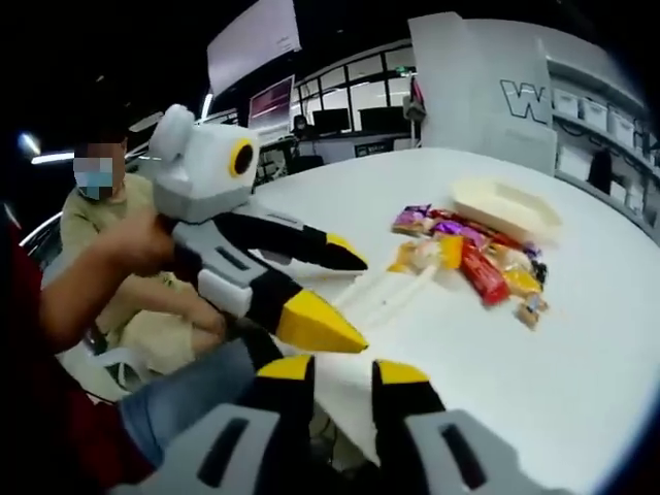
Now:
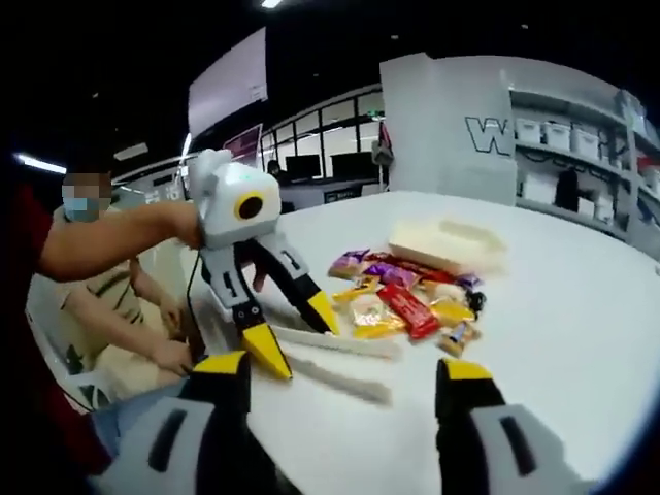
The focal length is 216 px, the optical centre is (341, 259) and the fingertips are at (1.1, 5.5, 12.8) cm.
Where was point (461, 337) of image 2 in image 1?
[536, 308]
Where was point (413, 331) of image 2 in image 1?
[486, 296]
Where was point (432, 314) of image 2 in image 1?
[504, 280]
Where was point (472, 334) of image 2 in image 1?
[544, 306]
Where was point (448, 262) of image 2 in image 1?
[515, 227]
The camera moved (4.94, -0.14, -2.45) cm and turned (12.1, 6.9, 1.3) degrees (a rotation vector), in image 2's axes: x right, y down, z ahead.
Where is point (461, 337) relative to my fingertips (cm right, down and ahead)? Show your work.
Match in image 1: (536, 308)
Lens distortion: too large to triangulate
Depth by eye ≈ 15.9 cm
Right of the camera ≈ 10.5 cm
Down from the camera ≈ 6.8 cm
From the fingertips = (right, down, depth) - fingertips = (10.5, 6.8, 15.9) - (1.1, 5.5, 12.8) = (9.4, 1.3, 3.1) cm
Between the fingers? no
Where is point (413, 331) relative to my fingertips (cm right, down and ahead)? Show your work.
Match in image 1: (486, 296)
Lens distortion: too large to triangulate
Depth by eye ≈ 17.8 cm
Right of the camera ≈ 6.4 cm
Down from the camera ≈ 6.4 cm
From the fingertips = (right, down, depth) - fingertips = (6.4, 6.4, 17.8) - (1.1, 5.5, 12.8) = (5.3, 0.9, 5.0) cm
Between the fingers? no
